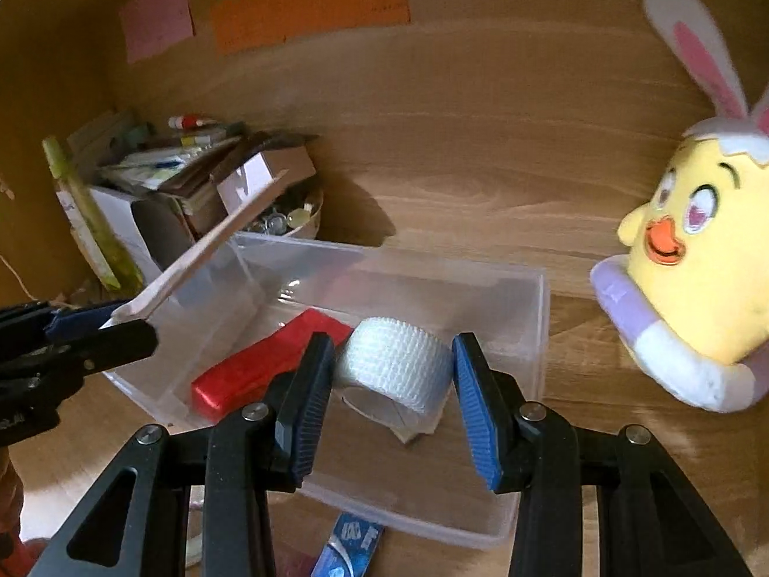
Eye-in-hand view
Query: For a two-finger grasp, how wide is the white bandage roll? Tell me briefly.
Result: Just about 1.5in.
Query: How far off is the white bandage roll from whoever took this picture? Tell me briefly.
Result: Approximately 4.0in.
